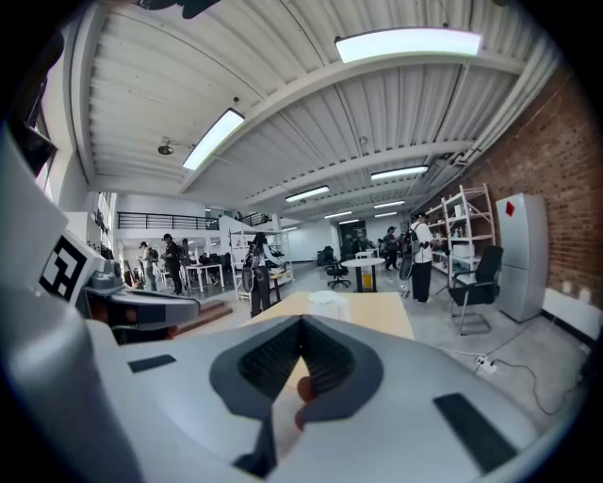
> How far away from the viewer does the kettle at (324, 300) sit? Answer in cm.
Around 55.7cm.
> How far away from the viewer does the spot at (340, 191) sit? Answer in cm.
Around 441.2cm.
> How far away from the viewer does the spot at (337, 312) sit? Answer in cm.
Around 51.8cm.
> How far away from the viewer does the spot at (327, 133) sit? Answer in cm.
Around 184.9cm.
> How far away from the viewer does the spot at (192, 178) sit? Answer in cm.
Around 208.4cm.
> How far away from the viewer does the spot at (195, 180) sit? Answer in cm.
Around 245.9cm.
